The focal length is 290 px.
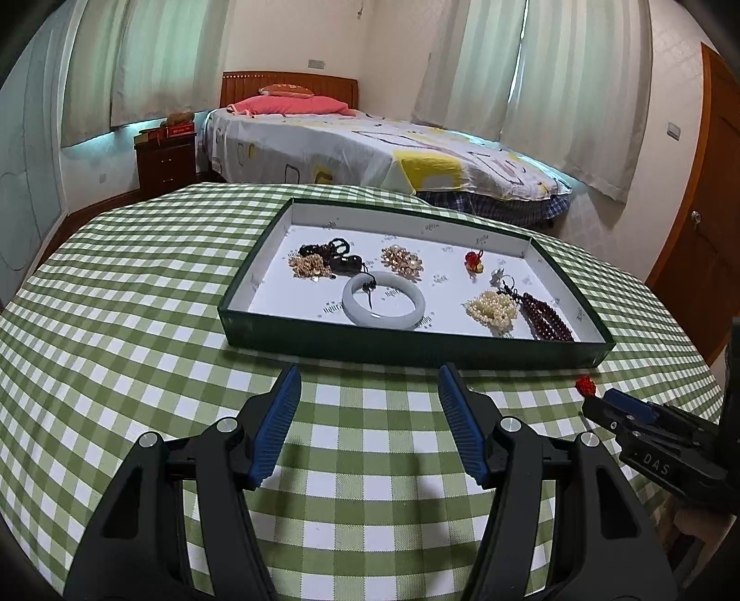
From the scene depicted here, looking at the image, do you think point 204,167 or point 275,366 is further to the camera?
point 204,167

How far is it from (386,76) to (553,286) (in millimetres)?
2660

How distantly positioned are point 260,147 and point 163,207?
28.51 inches

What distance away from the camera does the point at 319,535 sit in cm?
9.9

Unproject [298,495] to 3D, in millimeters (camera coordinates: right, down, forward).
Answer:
(-36, 98, 114)

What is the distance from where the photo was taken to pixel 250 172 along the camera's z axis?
3.485 ft

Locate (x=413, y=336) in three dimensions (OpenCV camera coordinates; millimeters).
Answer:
(26, 23, 170)

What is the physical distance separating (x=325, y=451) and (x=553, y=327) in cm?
24.5

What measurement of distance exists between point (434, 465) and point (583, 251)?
64.9cm

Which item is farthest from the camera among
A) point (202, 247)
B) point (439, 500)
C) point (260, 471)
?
point (202, 247)

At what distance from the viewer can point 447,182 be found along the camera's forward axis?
620 mm

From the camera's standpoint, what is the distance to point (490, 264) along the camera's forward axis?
1.096ft

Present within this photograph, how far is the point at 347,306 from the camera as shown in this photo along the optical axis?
0.730 feet

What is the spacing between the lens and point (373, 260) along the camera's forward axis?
0.296 m

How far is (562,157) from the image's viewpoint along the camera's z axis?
1211 millimetres

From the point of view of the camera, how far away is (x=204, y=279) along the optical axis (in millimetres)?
233

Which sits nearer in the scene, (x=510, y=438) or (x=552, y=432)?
(x=510, y=438)
